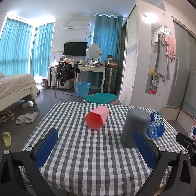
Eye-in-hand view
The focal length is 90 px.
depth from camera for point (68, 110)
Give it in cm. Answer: 40.9cm, roughly.
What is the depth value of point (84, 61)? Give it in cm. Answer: It's about 253.8cm away.
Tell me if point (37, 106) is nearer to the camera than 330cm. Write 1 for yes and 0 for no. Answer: 1
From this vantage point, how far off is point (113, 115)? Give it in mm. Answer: It's about 416mm away.
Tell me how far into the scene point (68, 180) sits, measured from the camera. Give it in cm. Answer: Depth: 12.5cm.
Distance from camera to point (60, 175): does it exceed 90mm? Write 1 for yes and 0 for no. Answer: 1
